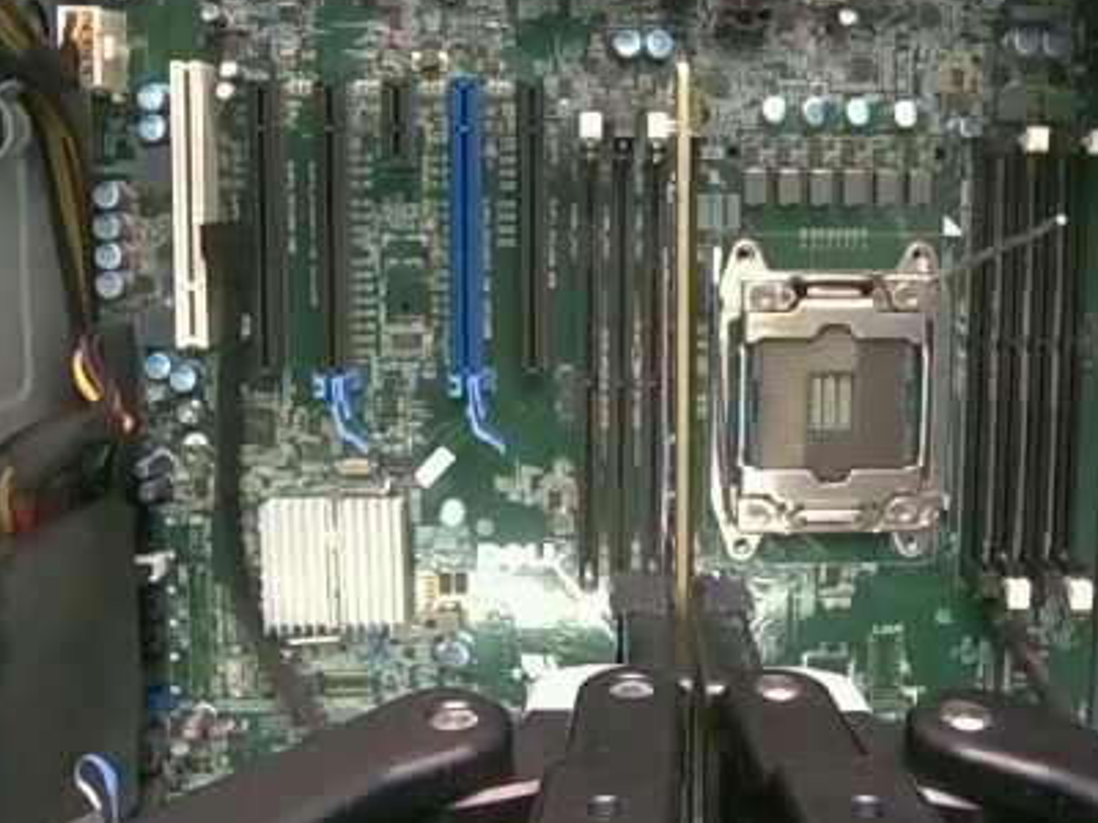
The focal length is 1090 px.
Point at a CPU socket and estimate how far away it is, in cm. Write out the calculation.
Pixel: (830, 418)
Endpoints: (827, 533), (834, 269)
Size in pixels = √((834 − 827)² + (533 − 269)²) = 264 px
Real size ≈ 8.5 cm
Distance from the camera = focal length × real size ÷ size in pixels = 1090 × 8.5 ÷ 264 = 35.1 cm
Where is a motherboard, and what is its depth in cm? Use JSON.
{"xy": [627, 308], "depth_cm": 34.4}
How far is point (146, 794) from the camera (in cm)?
34.5
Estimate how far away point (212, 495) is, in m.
0.345
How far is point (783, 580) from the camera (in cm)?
35.4
